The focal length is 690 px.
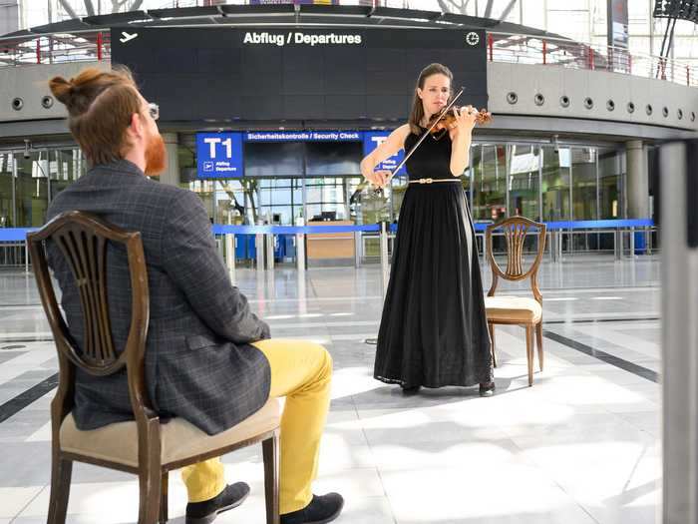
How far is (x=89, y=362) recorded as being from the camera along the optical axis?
1.54 metres

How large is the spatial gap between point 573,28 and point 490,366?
23690 mm

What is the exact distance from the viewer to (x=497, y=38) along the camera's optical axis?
16828 mm

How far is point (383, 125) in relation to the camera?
1419cm

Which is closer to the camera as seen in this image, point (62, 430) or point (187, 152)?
point (62, 430)

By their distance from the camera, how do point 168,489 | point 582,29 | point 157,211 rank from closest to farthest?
point 157,211 < point 168,489 < point 582,29

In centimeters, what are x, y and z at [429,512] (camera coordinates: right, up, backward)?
(25, -77, -212)

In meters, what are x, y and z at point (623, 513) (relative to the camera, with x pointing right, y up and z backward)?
(0.82, -0.75, -2.08)

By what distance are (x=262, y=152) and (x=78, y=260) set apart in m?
14.5

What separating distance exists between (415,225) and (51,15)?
852 inches

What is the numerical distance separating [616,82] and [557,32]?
7.94m

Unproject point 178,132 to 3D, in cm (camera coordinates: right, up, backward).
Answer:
(-391, 298, -1594)

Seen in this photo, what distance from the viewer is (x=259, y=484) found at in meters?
2.41

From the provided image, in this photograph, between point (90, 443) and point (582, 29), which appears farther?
point (582, 29)

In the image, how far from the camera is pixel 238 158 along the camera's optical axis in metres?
15.1

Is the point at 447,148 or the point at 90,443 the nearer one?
the point at 90,443

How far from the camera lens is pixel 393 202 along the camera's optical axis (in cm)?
1748

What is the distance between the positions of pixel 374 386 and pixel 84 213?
262 centimetres

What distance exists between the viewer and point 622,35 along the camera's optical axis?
65.1 feet

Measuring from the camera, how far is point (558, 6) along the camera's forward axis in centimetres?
2388

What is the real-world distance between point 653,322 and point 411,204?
3.37m

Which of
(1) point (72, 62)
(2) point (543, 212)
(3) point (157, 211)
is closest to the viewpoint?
(3) point (157, 211)

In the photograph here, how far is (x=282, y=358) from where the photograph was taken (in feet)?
5.96
